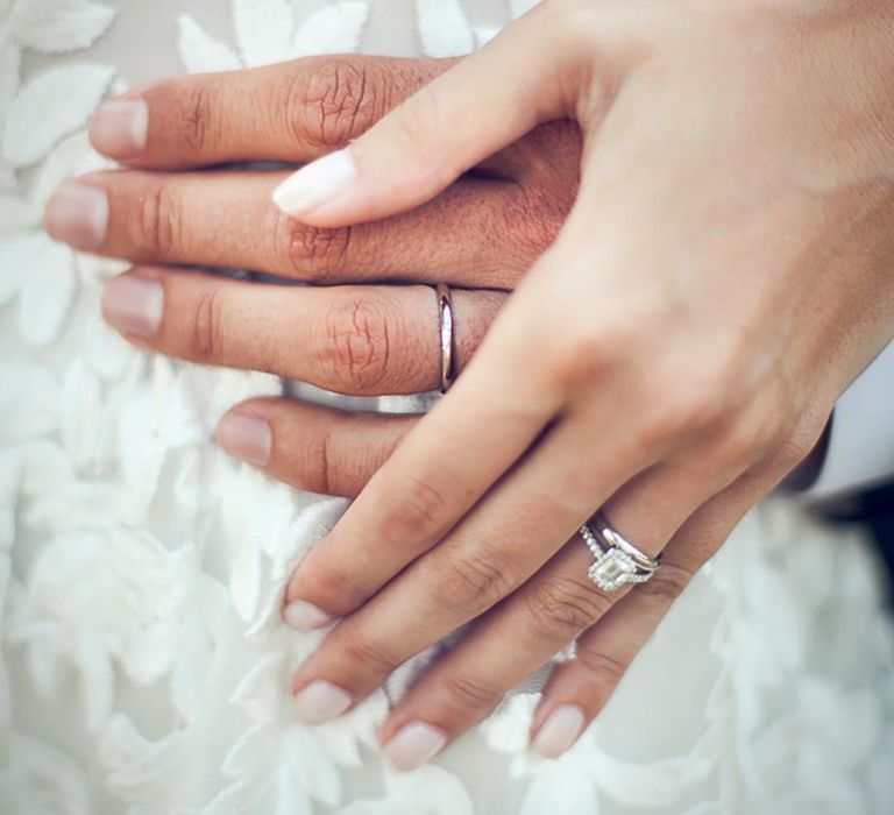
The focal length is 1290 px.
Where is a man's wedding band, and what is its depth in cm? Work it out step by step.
Location: (446, 337)
Edge pixels: (442, 283), (446, 391)
Apparent span = sqrt((446 - 442)^2 + (391 - 283)^2) = 108 px
Physical span: about 2.1 cm
Distance = focal length * physical span / apparent span = 1290 * 2.1 / 108 = 25.1 cm
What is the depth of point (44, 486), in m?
0.240
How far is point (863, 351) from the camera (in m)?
0.256
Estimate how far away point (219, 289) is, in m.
0.251
